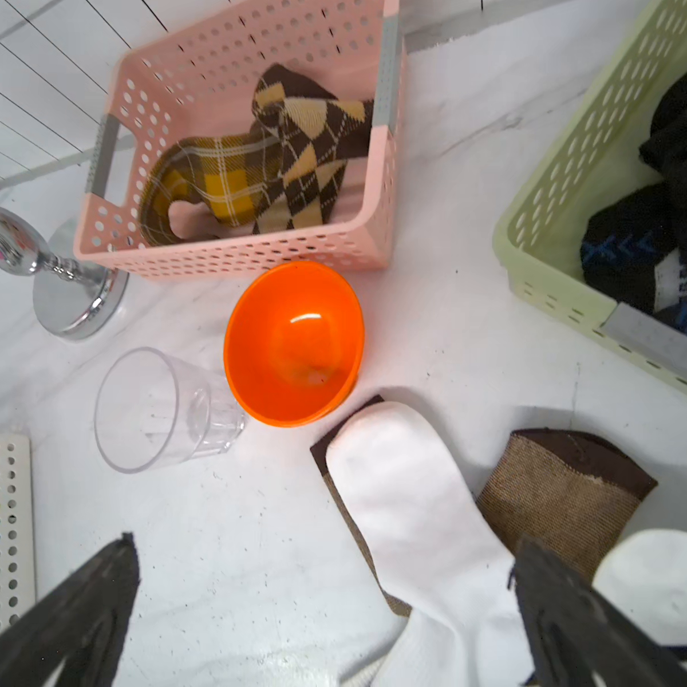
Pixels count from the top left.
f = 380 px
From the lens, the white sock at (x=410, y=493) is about 26.2 centimeters away.
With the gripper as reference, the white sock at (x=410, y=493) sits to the right.
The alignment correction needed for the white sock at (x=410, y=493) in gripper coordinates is 5.6 centimeters right and 11.4 centimeters down.
